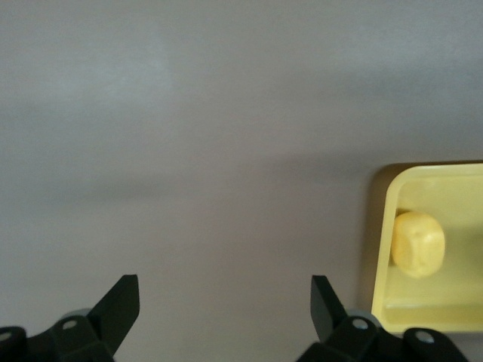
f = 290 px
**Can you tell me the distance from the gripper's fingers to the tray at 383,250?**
~0.311 meters

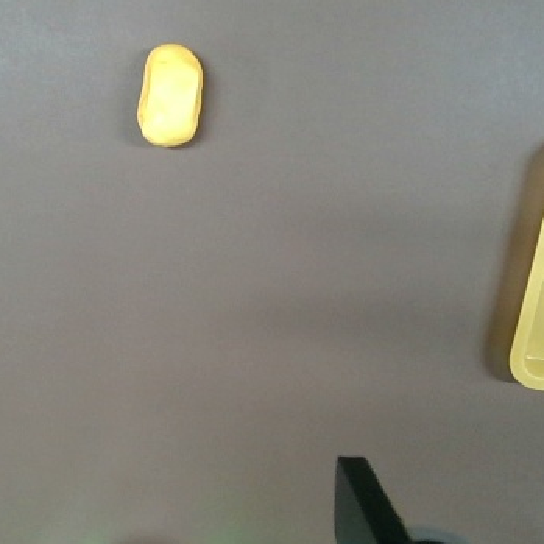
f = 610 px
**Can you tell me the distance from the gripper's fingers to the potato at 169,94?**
~0.444 meters

